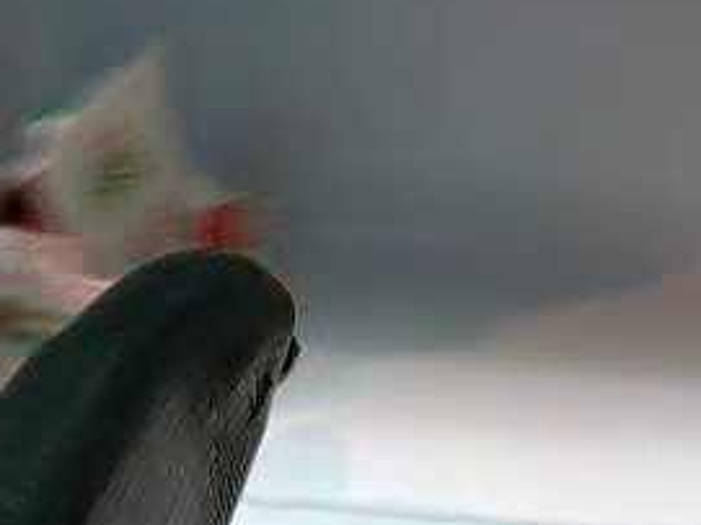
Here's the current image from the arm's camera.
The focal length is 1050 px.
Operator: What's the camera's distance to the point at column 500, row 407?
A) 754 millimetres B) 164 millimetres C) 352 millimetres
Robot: C
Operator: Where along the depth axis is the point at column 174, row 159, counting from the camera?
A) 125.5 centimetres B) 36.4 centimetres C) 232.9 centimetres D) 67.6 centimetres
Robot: B
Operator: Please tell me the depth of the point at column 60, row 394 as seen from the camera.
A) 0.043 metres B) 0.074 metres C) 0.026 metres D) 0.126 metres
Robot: B
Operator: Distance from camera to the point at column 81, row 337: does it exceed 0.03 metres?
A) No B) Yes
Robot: B
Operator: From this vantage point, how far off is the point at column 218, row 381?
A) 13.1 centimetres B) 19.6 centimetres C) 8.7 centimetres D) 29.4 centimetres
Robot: C
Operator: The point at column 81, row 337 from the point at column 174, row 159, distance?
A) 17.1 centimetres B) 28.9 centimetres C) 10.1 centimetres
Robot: B
